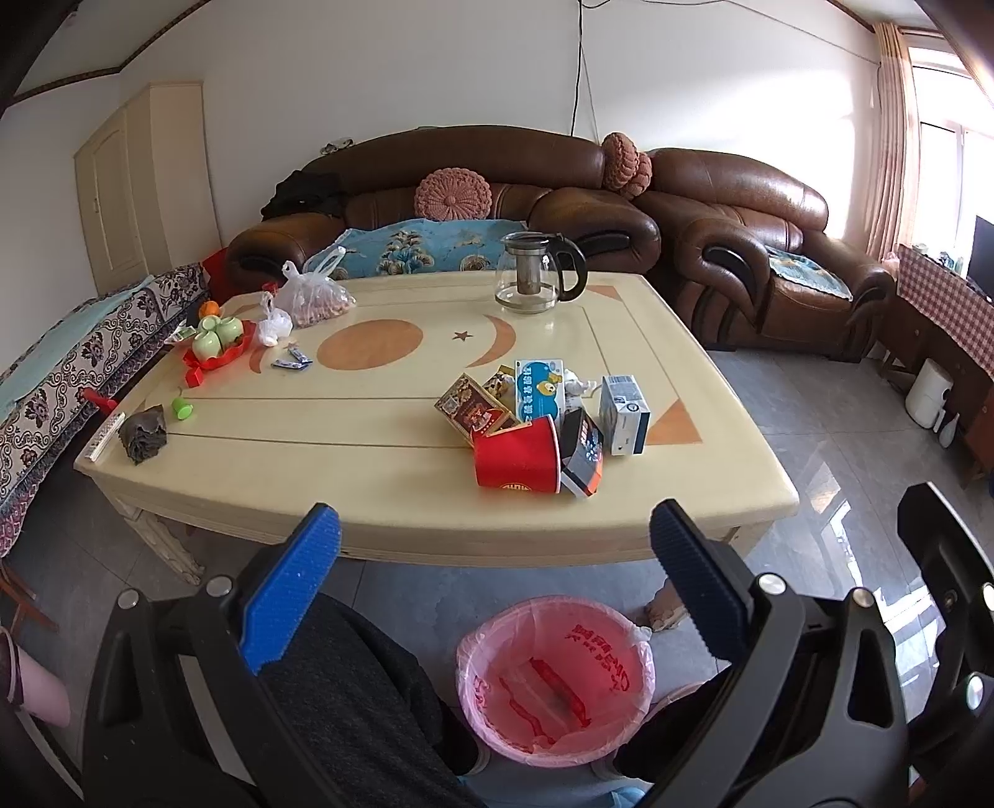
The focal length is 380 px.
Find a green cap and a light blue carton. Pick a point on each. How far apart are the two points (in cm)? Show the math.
Green cap: pixel (181, 406), depth ≈ 50.6 cm
Light blue carton: pixel (538, 389), depth ≈ 46.3 cm
Difference in the image plane ≈ 60.9 cm
Depth difference = 50.6 - 46.3 = 4.3 cm
Distance = √(difference in the image plane² + depth difference²) = √(60.9² + 4.3²) = 61.1 cm
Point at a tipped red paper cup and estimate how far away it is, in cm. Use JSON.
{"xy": [519, 460], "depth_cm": 37.6}
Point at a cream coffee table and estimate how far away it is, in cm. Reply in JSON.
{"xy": [373, 491], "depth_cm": 40.7}
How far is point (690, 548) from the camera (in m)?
0.08
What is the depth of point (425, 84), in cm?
153.7
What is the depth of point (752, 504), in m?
0.37
